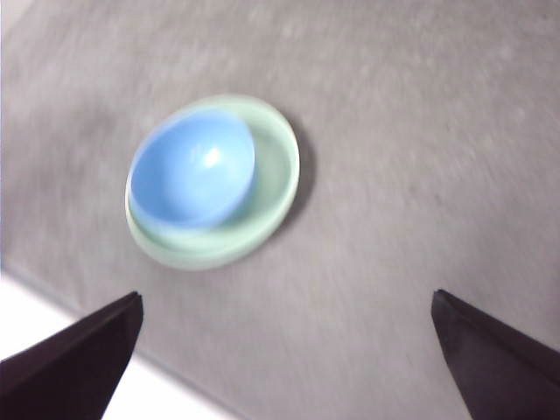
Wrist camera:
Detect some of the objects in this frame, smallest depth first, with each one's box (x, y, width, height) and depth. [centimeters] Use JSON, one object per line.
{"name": "light green plate", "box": [125, 95, 174, 175], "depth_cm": 41.6}
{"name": "blue bowl", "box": [129, 108, 126, 123], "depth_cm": 44.3}

